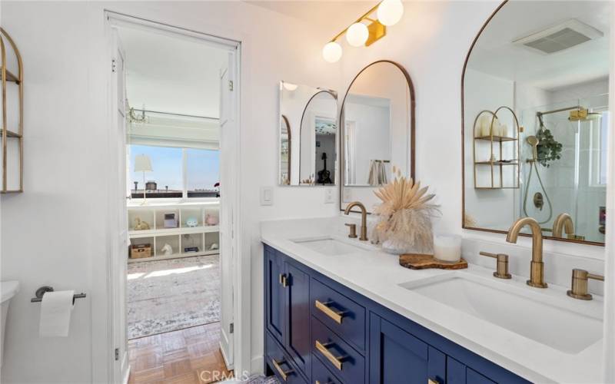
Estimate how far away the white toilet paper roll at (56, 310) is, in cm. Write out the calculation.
Opposite edges: (56, 291), (56, 337)
Actual span ≈ 21.1 cm
Apparent span = 337 - 291 = 46 px
Focal length ≈ 300 px
Depth = focal length * actual span / apparent span = 300 * 21.1 / 46 = 137.6 cm
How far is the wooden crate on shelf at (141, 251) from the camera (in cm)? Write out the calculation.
Opposite edges: (129, 252), (152, 250)
Actual span ≈ 36.6 cm
Apparent span = sqrt((152 - 129)^2 + (252 - 250)^2) = 23 px
Depth = focal length * actual span / apparent span = 300 * 36.6 / 23 = 477.4 cm
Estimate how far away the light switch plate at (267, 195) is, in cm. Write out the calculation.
Opposite edges: (266, 186), (266, 205)
Actual span ≈ 12.4 cm
Apparent span = 205 - 186 = 19 px
Depth = focal length * actual span / apparent span = 300 * 12.4 / 19 = 195.8 cm
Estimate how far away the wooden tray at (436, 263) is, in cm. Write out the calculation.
Opposite edges: (398, 261), (467, 263)
Actual span ≈ 28.6 cm
Apparent span = sqrt((467 - 398)^2 + (263 - 261)^2) = 69 px
Depth = focal length * actual span / apparent span = 300 * 28.6 / 69 = 124.3 cm
